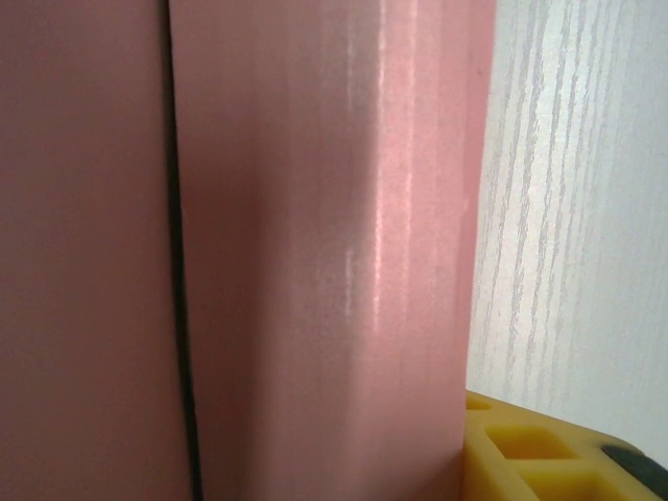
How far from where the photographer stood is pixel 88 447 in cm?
5.4

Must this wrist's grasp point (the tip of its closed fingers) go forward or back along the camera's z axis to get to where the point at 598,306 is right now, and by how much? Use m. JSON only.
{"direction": "forward", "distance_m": 0.064}

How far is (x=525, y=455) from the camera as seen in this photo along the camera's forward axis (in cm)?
7.1

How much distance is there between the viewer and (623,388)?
0.16m

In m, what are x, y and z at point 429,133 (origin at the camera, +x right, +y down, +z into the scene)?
(0.013, -0.016, 0.054)

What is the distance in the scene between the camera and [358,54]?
1.97 inches

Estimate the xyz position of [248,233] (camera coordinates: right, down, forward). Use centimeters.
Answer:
(-1.1, -0.2, 5.7)

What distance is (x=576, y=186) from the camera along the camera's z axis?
150 millimetres

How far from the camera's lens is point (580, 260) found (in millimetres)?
154

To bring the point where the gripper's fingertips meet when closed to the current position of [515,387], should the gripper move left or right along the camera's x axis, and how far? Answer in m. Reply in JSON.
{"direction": "right", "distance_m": 0.072}

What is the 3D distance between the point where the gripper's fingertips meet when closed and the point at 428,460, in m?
0.03

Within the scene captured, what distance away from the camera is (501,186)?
15.1 cm

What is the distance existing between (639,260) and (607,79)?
0.222 feet

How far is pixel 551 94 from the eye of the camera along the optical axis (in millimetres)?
146

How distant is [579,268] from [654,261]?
0.092 ft

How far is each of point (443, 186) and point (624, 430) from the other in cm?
17.1

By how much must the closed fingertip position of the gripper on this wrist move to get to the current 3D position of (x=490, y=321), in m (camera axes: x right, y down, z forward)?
(0.060, -0.007, 0.066)

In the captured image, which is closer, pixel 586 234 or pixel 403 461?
pixel 403 461

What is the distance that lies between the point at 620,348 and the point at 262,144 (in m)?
0.17

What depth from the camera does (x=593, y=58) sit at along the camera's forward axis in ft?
0.47

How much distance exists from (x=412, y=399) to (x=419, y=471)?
0.038ft

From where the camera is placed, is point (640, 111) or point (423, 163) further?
point (640, 111)

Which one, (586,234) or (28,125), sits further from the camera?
(586,234)

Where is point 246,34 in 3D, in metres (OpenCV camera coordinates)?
(-0.011, -0.029, 0.054)
